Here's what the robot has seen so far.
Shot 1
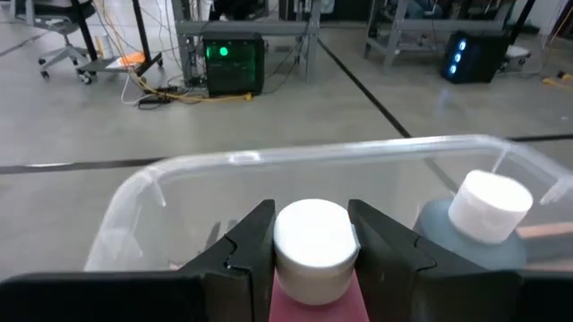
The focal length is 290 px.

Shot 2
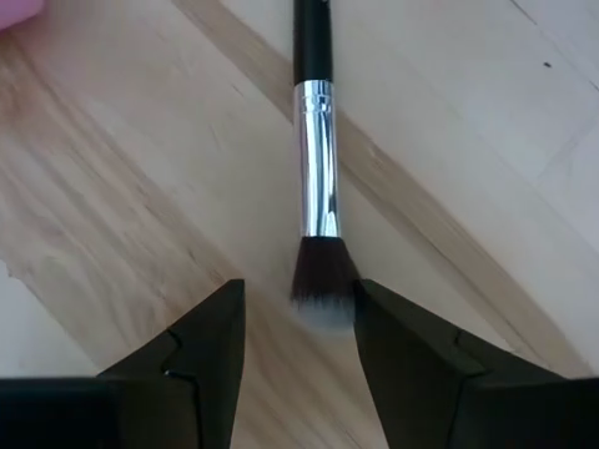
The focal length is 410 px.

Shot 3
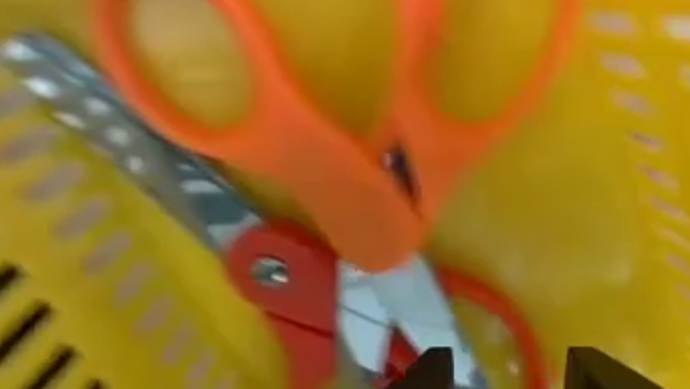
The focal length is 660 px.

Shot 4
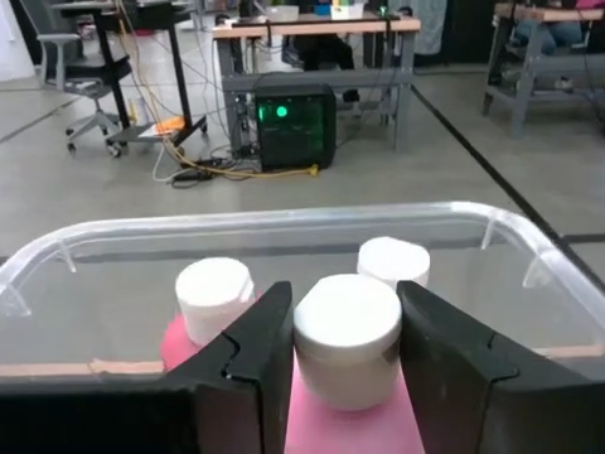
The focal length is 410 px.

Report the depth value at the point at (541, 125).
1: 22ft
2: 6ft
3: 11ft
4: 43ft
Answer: 3: 11ft
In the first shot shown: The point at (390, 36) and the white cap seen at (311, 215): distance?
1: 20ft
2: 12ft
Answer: 2: 12ft
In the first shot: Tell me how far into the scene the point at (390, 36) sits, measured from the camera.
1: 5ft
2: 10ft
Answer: 2: 10ft
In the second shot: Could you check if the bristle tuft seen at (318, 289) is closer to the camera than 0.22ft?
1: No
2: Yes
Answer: 1: No
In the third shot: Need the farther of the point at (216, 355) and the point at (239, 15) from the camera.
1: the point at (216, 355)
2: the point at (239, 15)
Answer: 1: the point at (216, 355)
